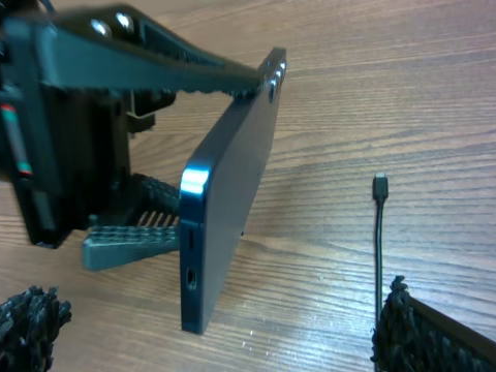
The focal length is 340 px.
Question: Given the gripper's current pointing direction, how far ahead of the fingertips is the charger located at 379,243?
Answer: 16.2 cm.

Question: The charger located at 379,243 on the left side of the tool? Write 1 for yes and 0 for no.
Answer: 0

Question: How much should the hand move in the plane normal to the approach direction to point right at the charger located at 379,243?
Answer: 13.1 cm right, then 8.8 cm down.

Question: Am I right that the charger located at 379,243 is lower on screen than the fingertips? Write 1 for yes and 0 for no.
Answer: 0.

